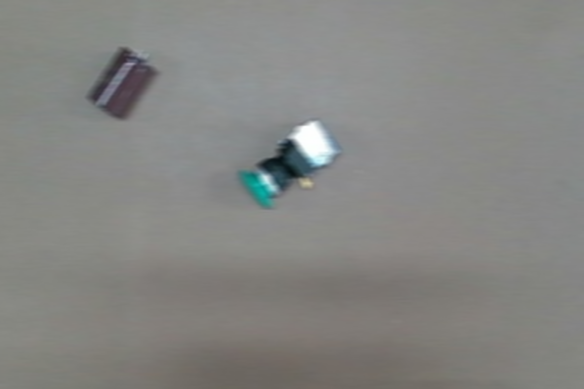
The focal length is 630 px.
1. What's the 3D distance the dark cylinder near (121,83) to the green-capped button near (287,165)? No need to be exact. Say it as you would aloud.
one hundred forty-nine millimetres
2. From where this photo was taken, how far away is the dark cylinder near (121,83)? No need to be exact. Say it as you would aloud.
five hundred one millimetres
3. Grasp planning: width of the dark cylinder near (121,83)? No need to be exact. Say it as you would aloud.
thirty-four millimetres
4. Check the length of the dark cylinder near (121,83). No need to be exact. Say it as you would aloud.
fifty-three millimetres
